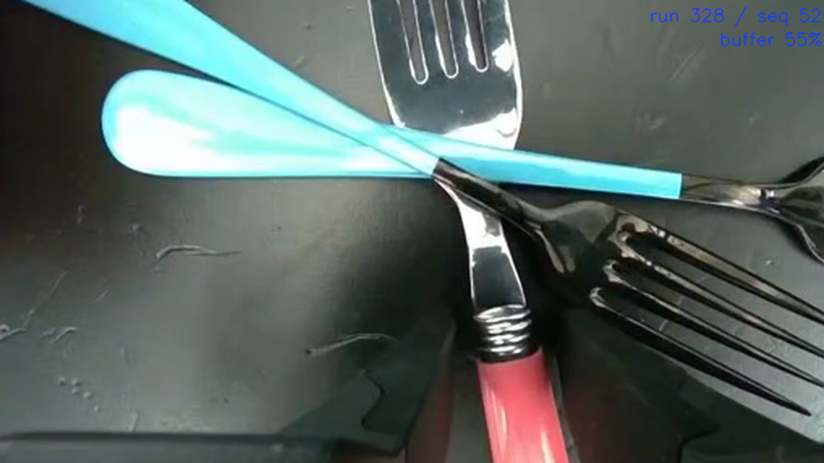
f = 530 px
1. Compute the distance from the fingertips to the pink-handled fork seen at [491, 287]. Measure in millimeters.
15 millimetres in a straight line.
